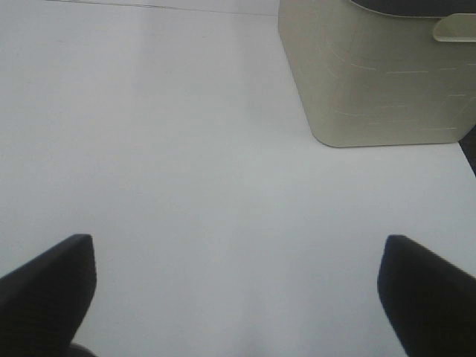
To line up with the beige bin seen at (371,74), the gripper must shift right.
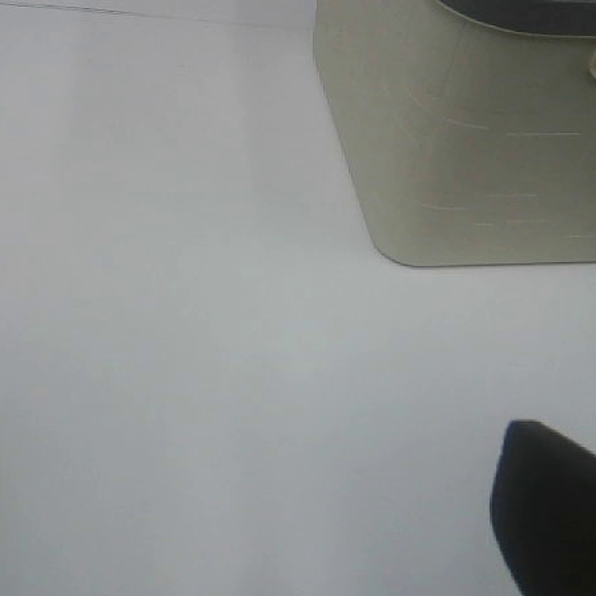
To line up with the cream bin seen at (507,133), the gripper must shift right.
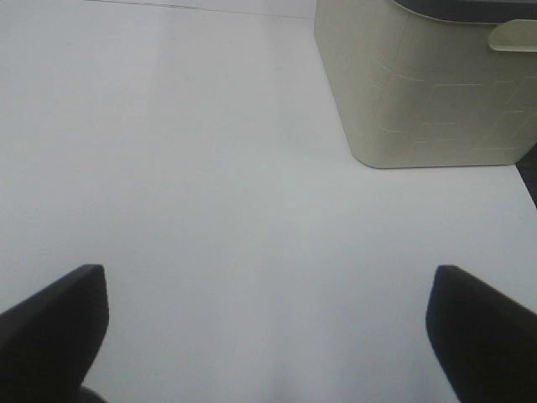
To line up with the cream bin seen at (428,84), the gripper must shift right.
